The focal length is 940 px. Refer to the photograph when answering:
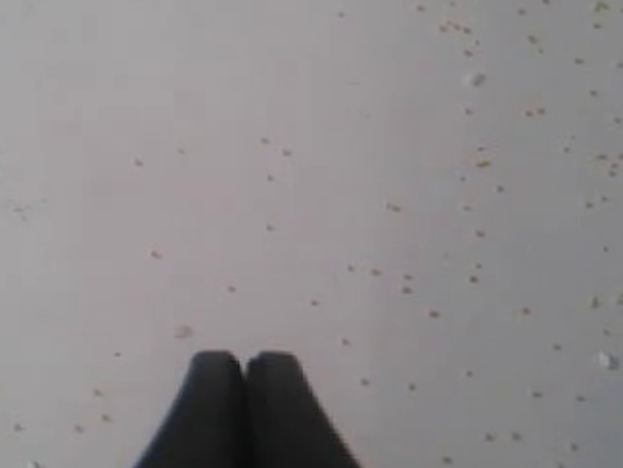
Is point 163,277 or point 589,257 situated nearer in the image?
point 163,277

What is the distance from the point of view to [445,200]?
275 millimetres

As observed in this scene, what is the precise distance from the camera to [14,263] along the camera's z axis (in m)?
0.253

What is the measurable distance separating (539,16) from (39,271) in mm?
163

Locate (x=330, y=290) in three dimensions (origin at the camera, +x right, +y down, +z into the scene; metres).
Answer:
(0.005, 0.016, 0.267)

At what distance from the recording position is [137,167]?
260mm

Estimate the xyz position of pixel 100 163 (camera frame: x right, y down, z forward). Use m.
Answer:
(-0.059, -0.019, 0.259)

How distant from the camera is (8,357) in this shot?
0.821 feet

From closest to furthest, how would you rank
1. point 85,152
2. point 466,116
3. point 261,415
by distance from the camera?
point 261,415 < point 85,152 < point 466,116

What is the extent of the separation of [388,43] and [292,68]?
30mm

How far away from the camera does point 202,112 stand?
265 mm

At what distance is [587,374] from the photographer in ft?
0.912

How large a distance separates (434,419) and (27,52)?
0.500ft

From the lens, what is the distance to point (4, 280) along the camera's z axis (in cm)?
25.2

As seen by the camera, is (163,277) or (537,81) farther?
(537,81)

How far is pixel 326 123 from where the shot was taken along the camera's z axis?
10.67 inches

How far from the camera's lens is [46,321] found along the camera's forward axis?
0.830 ft

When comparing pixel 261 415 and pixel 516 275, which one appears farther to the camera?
pixel 516 275

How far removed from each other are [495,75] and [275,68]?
0.214ft

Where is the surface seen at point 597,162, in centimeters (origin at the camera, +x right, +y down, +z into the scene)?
(8.3, -2.1, 28.4)

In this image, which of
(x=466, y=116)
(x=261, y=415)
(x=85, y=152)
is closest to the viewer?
(x=261, y=415)

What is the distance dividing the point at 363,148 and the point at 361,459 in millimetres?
86

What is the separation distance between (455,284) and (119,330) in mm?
95
